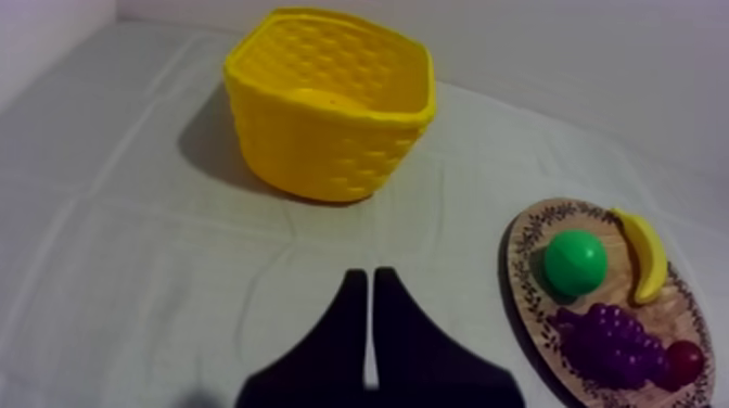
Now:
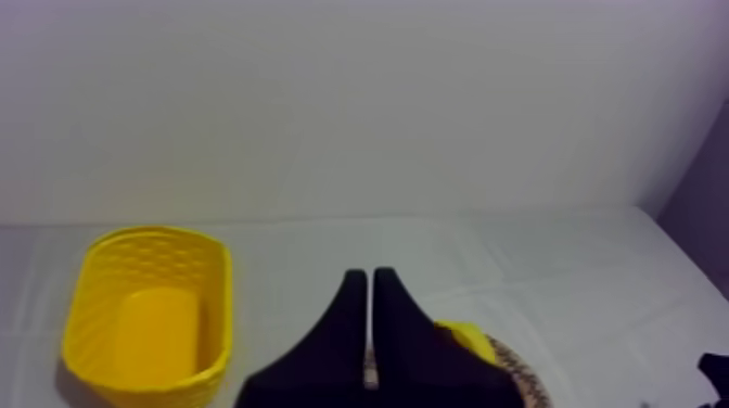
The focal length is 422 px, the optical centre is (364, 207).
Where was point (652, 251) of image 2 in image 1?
out of view
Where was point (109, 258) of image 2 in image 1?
[289, 36]
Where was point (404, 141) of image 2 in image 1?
[588, 42]
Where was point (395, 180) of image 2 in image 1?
[572, 82]
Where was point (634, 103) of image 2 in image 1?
out of view
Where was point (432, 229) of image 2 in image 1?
[594, 147]
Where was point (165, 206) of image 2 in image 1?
hidden
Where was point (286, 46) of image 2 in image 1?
out of view
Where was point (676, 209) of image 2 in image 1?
out of view
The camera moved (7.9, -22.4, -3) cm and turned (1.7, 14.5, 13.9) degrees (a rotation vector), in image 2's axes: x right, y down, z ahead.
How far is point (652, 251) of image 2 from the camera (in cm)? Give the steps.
Match in image 1: out of view, so can't triangulate
Depth ≈ 98.5 cm
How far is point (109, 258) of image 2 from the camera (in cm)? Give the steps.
Match in image 1: (289, 36)
Lens distortion: too large to triangulate
Depth ≈ 47.6 cm
